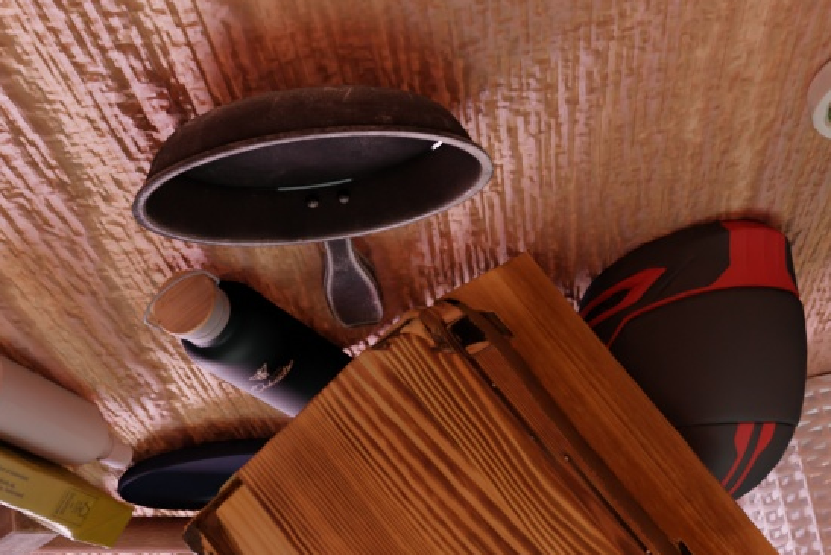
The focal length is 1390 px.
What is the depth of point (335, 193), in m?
0.786
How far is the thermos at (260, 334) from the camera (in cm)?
94.2
